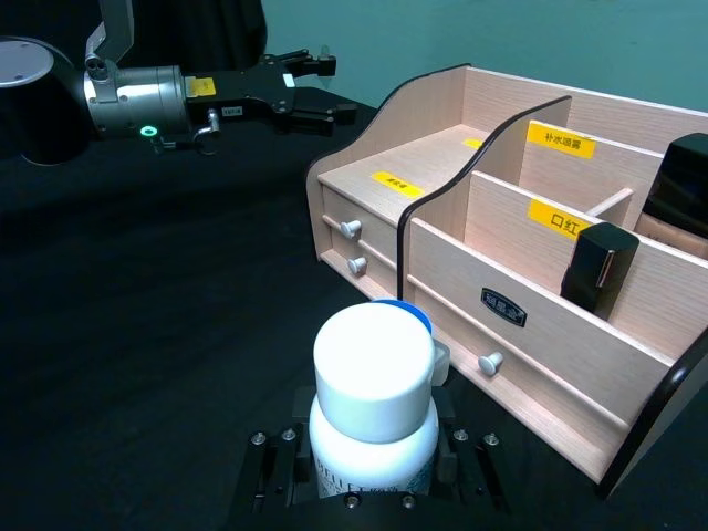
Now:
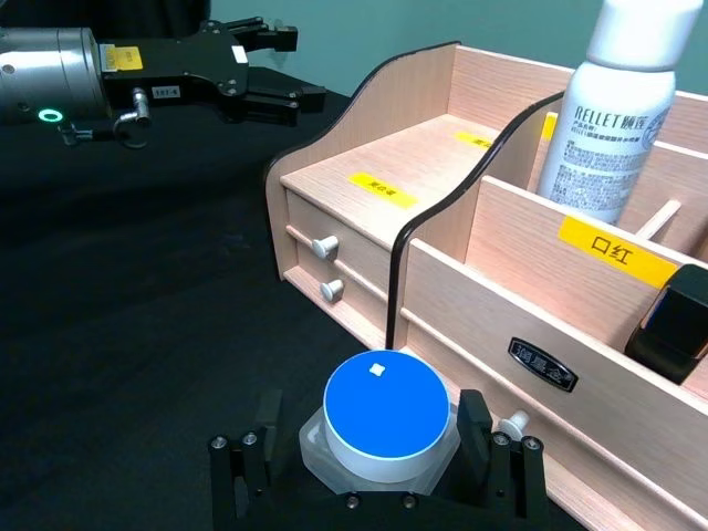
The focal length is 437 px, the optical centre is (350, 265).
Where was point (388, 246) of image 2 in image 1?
[396, 224]
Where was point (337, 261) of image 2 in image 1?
[361, 241]
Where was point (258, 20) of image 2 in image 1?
[304, 52]
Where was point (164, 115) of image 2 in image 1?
[230, 129]
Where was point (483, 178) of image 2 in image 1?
[473, 172]
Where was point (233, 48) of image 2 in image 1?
[284, 75]
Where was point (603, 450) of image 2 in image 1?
[549, 372]
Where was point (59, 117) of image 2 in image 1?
[154, 132]
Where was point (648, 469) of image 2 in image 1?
[577, 381]
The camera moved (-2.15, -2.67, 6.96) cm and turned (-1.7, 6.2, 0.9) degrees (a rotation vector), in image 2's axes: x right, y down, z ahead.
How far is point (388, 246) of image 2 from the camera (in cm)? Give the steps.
In image 1: (396, 224)
Lens distortion: small
Without the rotation = (396, 224) rotated by (1.7, -6.2, -0.9) degrees = (348, 211)
Parallax in x = 348 - 388 = -40 px
Pixels from centre = 348 - 350 = -2 px
Depth = (focal length * move right - pixels from centre * move ahead) / parallax = (437 * (-2.15) - (-2) * 6.96) / (-40) = (-939.55 - (-13.92)) / (-40) = -925.63 / (-40) = 23.1 cm
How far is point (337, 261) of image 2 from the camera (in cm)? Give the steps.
In image 1: (361, 241)
Lens distortion: small
Without the rotation = (361, 241) rotated by (1.7, -6.2, -0.9) degrees = (313, 228)
Parallax in y = 228 - 261 = -33 px
Pixels from centre = 228 - 265 = -37 px
Depth = (focal length * move down - pixels from centre * move ahead) / parallax = (437 * (-2.67) - (-37) * 6.96) / (-33) = (-1166.79 - (-257.52)) / (-33) = -909.27 / (-33) = 27.6 cm
